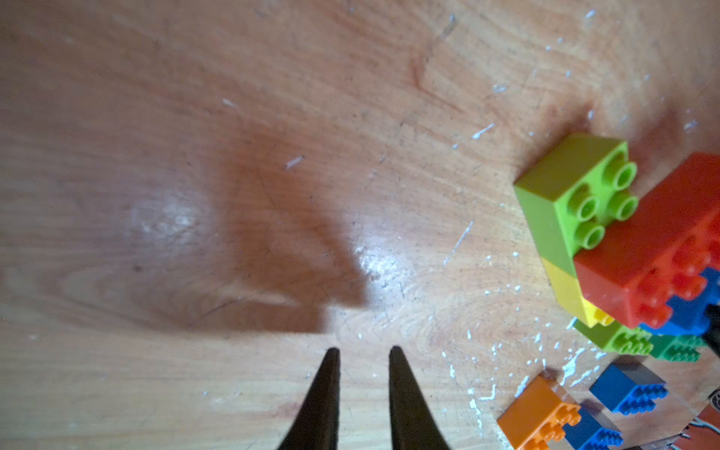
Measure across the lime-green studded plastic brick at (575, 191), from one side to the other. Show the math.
Actual size ≈ 3.7 cm
Opposite edges: (540, 160), (609, 222)
Size in pixels = √((609 − 540)² + (222 − 160)²) = 93 px
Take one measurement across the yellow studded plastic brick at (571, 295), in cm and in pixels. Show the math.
Actual size ≈ 4.2 cm
Opposite edges: (543, 264), (597, 323)
Size in pixels = √((597 − 543)² + (323 − 264)²) = 80 px
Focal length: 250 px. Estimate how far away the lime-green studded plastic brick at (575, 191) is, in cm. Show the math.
Depth = focal length × actual size ÷ size in pixels = 250 × 3.7 ÷ 93 = 9.9 cm
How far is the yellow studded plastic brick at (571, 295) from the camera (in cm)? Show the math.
Depth = focal length × actual size ÷ size in pixels = 250 × 4.2 ÷ 80 = 13.1 cm
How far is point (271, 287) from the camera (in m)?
0.090
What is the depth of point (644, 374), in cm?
22.4
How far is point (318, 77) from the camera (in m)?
0.069
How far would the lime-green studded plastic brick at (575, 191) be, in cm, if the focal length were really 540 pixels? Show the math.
Depth = focal length × actual size ÷ size in pixels = 540 × 3.7 ÷ 93 = 21.5 cm
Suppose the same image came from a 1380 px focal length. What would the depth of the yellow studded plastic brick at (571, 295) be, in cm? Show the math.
Depth = focal length × actual size ÷ size in pixels = 1380 × 4.2 ÷ 80 = 72.5 cm
